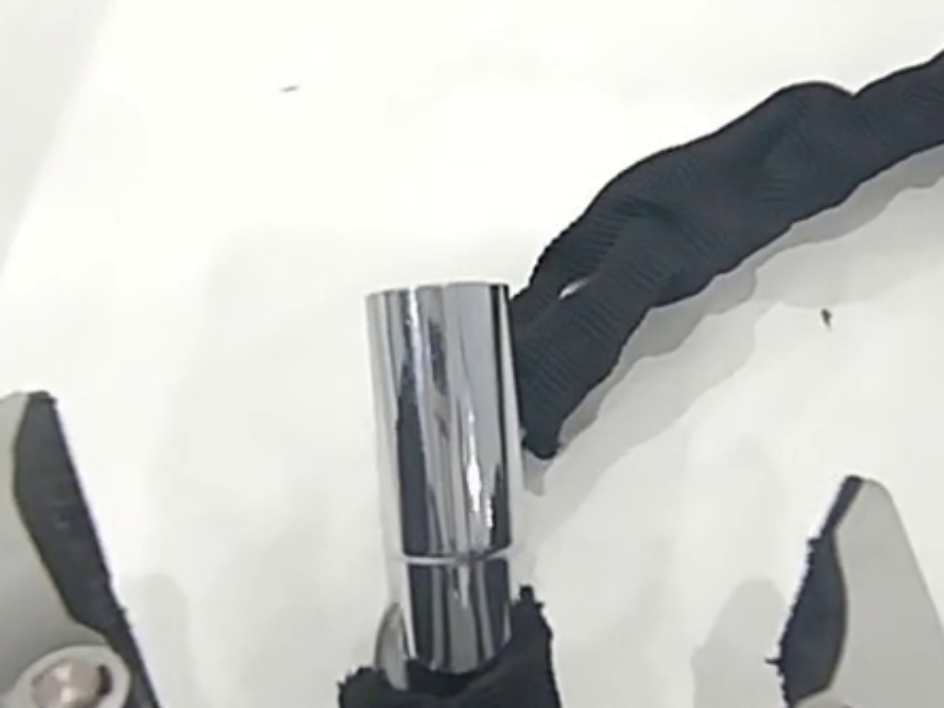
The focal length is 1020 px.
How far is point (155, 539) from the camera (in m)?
0.161
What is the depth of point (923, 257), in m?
0.179
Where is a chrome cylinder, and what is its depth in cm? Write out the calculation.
Location: (440, 344)
Edges: (437, 287), (466, 673)
Span in the image = sqrt((466 - 437)^2 + (673 - 287)^2) = 387 px
Physical span ≈ 4.7 cm
Distance = focal length * physical span / span in the image = 1020 * 4.7 / 387 = 12.4 cm
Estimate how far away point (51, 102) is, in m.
0.199
